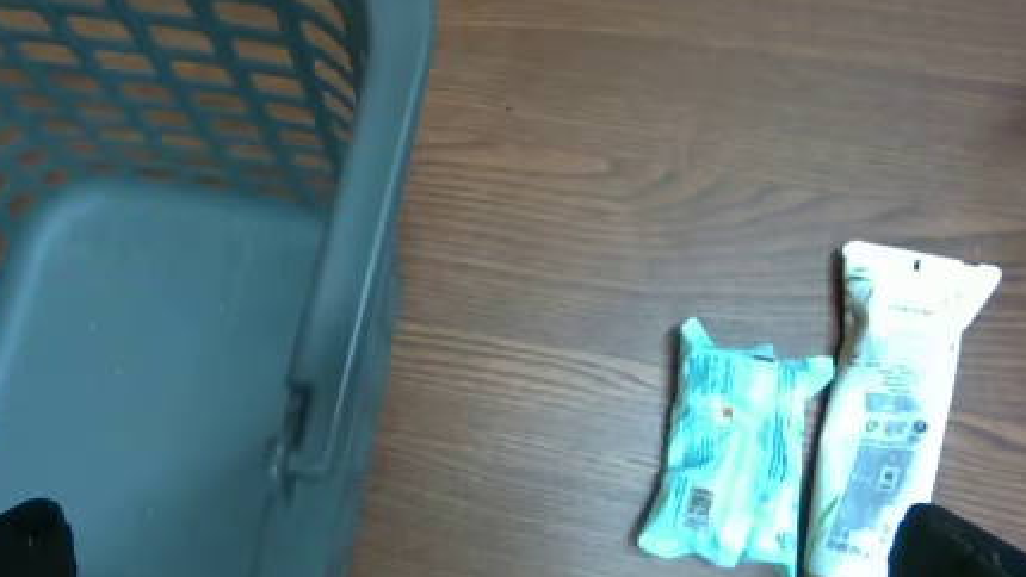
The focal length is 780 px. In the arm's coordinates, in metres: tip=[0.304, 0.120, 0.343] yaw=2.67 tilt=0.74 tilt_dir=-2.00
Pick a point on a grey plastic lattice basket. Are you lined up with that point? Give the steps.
Grey plastic lattice basket: pixel (68, 46)
Going straight down, the gripper lands at: (494, 505)
Error right in the picture ~ -0.175 m
Error up in the picture ~ 0.183 m
Picture right, in the arm's axes = (cos(yaw), sin(yaw)) = (cos(2.67), sin(2.67)) = (-0.891, 0.454)
Picture up, in the arm's axes = (-sin(yaw), cos(yaw)) = (-0.454, -0.891)
Move = error right * picture right + error up * picture up = -0.175 * (-0.891, 0.454) + 0.183 * (-0.454, -0.891) = (0.073, -0.243) m
Target = tip + move = (0.304, 0.120) + (0.073, -0.243) = (0.377, -0.123) m
Distance to move = sqrt(0.073**2 + (-0.243)**2) = 0.254 m
Lined up (within 0.02 m)? 0.254 >= 0.02, so no
